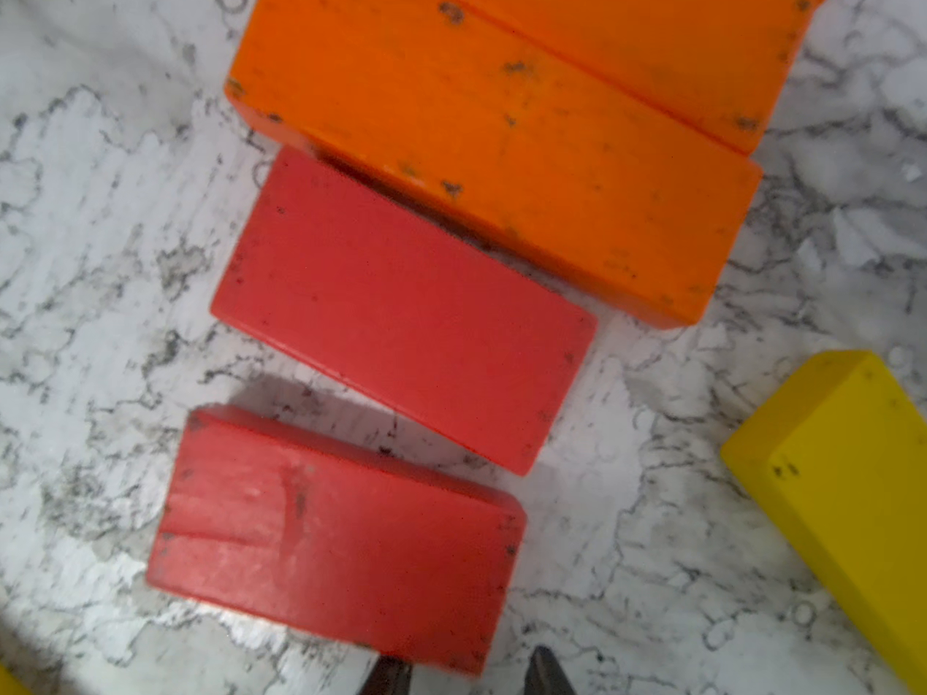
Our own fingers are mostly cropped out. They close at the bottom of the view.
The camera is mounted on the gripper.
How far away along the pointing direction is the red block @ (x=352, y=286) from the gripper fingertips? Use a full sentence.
Measured along the approach axis, the fingertips are short of the red block @ (x=352, y=286) by 1.9cm.
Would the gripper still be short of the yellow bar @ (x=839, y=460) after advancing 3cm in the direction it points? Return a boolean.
False
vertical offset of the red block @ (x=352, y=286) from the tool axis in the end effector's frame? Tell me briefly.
It's 6.8cm up.
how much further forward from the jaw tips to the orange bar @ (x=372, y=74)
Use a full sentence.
The axial distance from the jaws to the orange bar @ (x=372, y=74) is 3.3cm.
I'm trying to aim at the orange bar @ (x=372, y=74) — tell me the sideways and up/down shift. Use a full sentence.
For the TCP to aim directly at the orange bar @ (x=372, y=74), the required in-plane correction is 1.7cm to the left and 9.7cm up.
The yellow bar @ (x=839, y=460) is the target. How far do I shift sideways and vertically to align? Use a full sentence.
Before approaching the yellow bar @ (x=839, y=460), the arm must first move 6.7cm to the right and 3.9cm up.
